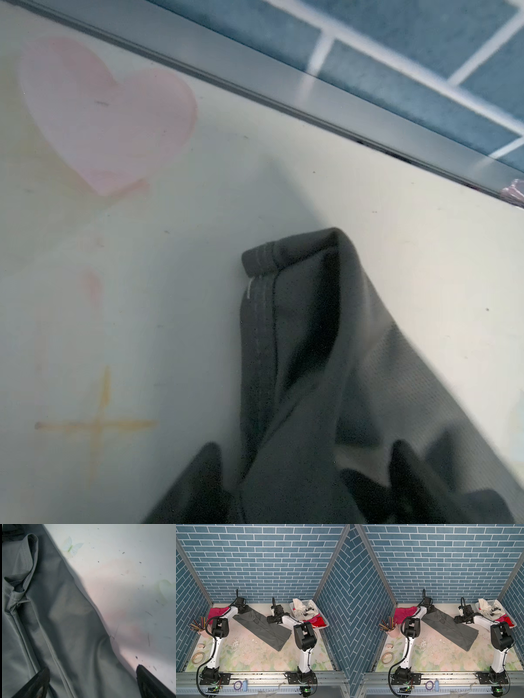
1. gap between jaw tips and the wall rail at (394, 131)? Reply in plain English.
About 15.3 centimetres from the wall rail at (394, 131).
